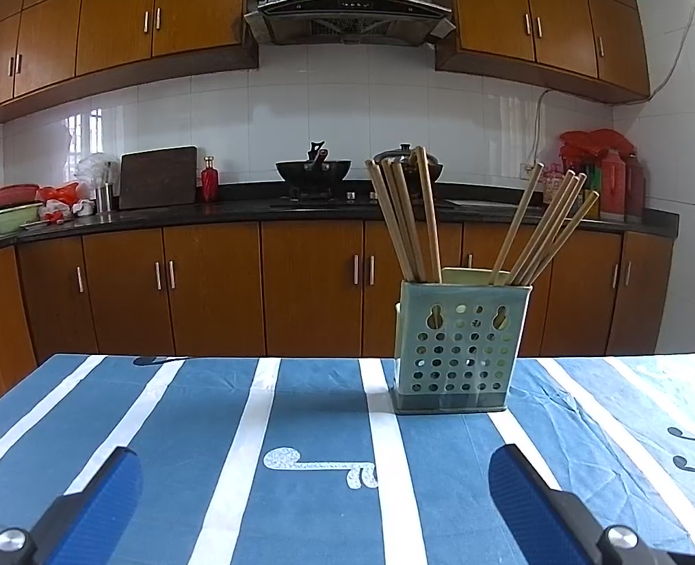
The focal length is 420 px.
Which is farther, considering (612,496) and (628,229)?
(628,229)

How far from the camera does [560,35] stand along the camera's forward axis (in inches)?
62.11

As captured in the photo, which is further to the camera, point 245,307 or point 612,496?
point 245,307

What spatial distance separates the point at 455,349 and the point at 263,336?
129.5 centimetres

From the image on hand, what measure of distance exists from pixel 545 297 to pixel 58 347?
2166 mm

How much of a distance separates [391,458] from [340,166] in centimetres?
148.3

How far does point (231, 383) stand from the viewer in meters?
0.48

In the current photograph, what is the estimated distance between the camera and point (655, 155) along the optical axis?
1705 millimetres

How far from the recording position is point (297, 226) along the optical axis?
1.53m

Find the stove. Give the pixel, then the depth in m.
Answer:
[312,193], 1.773 m

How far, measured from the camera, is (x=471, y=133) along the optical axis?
2036mm

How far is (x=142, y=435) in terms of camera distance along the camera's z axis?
1.191ft

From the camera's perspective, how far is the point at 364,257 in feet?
5.16

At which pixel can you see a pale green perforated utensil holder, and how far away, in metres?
(460, 351), 0.412 metres

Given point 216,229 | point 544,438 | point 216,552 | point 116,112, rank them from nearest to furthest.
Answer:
point 216,552
point 544,438
point 216,229
point 116,112

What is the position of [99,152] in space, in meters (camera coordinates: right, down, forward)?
(-1.318, -0.749, 1.926)

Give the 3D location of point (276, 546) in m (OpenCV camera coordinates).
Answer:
(-0.047, 0.179, 0.243)

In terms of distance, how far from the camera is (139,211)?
5.742ft

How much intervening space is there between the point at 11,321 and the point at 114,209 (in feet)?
2.64
